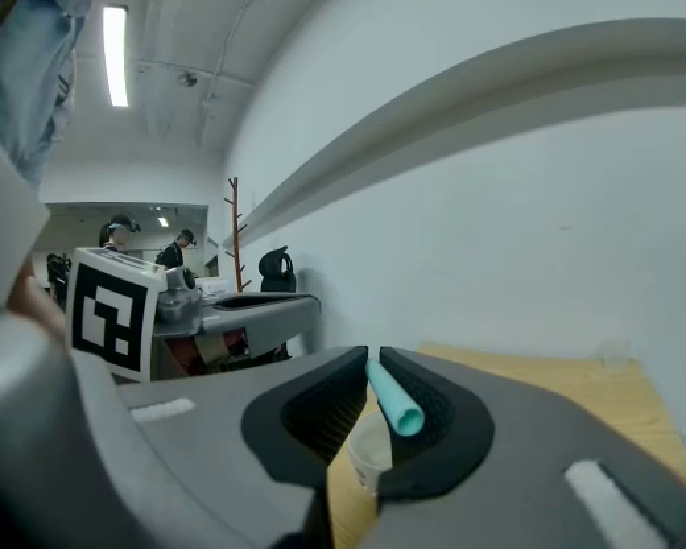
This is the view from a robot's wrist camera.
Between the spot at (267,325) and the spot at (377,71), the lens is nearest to the spot at (267,325).
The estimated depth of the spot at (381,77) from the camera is 41.8 cm.
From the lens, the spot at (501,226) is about 39.2 cm away.
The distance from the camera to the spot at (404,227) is 61.9 cm.
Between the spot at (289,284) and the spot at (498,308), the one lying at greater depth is the spot at (289,284).
